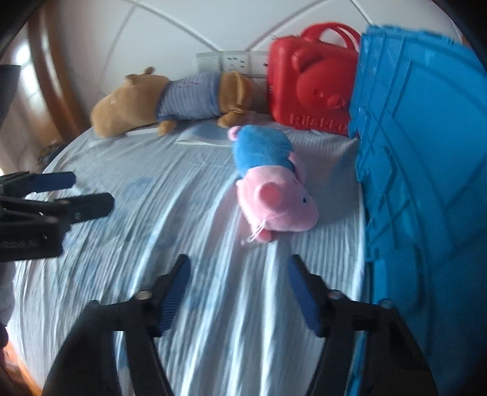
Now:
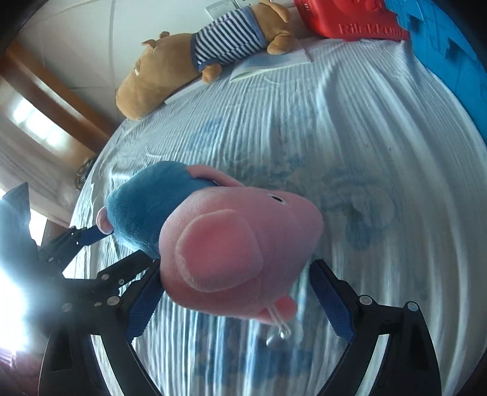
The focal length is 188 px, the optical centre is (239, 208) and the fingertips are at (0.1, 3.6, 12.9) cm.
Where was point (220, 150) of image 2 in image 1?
[139, 208]
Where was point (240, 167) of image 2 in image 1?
[144, 230]
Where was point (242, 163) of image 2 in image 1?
[146, 227]
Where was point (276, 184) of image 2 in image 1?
[154, 253]
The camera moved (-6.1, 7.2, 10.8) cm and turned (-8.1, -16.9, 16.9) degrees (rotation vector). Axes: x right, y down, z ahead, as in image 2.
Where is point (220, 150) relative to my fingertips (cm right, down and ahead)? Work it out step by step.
In image 1: (139, 208)
Lens distortion: too large to triangulate
Depth ~ 23.9 cm
Right of the camera ~ -2.5 cm
Down from the camera ~ -7.6 cm
Offset = (right, down, depth) - fingertips = (-2.5, -7.6, 23.9) - (0.1, 3.6, 12.9) = (-2.6, -11.2, 11.0) cm
Between the fingers? no
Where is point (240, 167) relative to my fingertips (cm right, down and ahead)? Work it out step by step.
In image 1: (144, 230)
Lens distortion: too large to triangulate
Depth ~ 21.3 cm
Right of the camera = (x - centre x) * depth / focal length = (240 - 239) * 21.3 / 188 = 0.1 cm
Down from the camera = (y - centre y) * depth / focal length = (167 - 208) * 21.3 / 188 = -4.6 cm
Offset = (right, down, depth) - fingertips = (0.1, -4.6, 21.3) - (0.1, 3.6, 12.9) = (0.0, -8.2, 8.4) cm
Between the fingers? no
